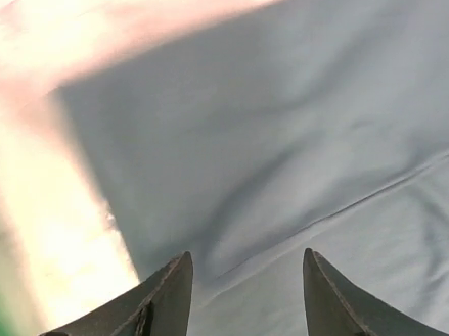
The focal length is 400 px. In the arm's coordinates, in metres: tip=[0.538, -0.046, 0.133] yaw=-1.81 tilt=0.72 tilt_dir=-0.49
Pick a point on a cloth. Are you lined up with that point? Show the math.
Cloth: pixel (374, 120)
Where the gripper would land if lowered vertically: (209, 207)
Offset right in the image ≈ 0.116 m
Offset up in the image ≈ 0.057 m
Image right, in the arm's axes = (cos(yaw), sin(yaw)) = (cos(-1.81), sin(-1.81)) = (-0.237, -0.972)
Image up, in the arm's axes = (-sin(yaw), cos(yaw)) = (0.972, -0.237)
Move = offset right × image right + offset up × image up = 0.116 × (-0.237, -0.972) + 0.057 × (0.972, -0.237) = (0.028, -0.126) m
Goal = tip + move = (0.538, -0.046) + (0.028, -0.126) = (0.566, -0.172) m
Distance to move = √(0.028² + (-0.126)²) = 0.129 m
Lined up (within 0.02 m)? 0.129 ≥ 0.02, so no
